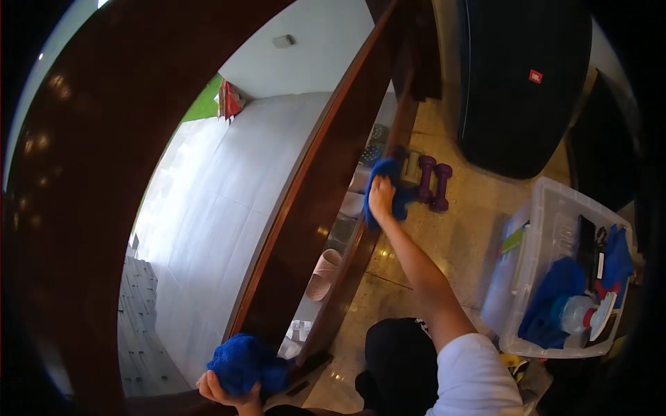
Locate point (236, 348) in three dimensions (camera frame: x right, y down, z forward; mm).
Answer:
(-115, 183, 205)

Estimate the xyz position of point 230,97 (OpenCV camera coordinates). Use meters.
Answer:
(-0.853, -0.949, 1.563)

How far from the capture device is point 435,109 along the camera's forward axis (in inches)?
31.54

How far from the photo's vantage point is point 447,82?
2.563 ft

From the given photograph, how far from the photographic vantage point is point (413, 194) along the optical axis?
68.6 centimetres

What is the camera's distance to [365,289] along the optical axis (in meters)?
0.681

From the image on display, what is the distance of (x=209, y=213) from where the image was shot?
137.2 centimetres

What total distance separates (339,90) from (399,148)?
1.419 ft

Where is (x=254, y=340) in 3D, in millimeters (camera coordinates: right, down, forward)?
(-98, 185, 234)

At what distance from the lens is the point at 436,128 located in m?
0.770

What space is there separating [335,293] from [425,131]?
706 millimetres

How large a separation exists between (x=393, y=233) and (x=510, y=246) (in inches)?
14.87

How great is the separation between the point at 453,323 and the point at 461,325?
0.055 ft

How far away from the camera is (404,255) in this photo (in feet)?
1.317

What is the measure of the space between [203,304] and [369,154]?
1.350 m

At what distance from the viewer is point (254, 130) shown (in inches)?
56.02

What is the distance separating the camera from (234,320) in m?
0.251
